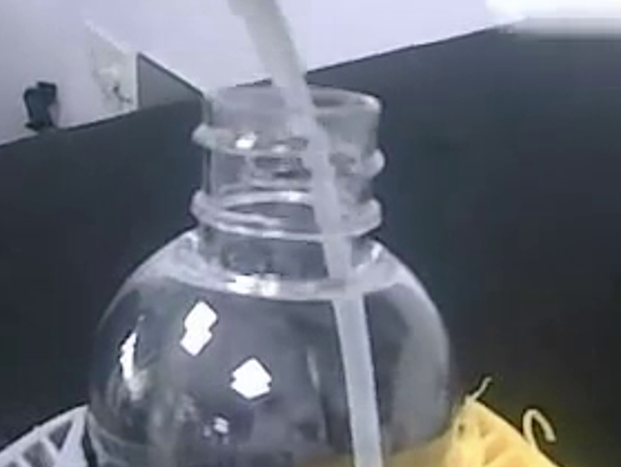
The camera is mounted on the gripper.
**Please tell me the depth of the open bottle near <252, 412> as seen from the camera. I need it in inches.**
Close to 4.0 inches.

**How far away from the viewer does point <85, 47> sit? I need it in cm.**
The camera is 168.6 centimeters from point <85, 47>.

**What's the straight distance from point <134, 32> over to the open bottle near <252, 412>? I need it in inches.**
They're about 58.7 inches apart.

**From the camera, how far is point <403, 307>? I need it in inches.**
4.3 inches or so.

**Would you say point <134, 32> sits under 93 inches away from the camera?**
Yes.

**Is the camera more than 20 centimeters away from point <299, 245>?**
No.

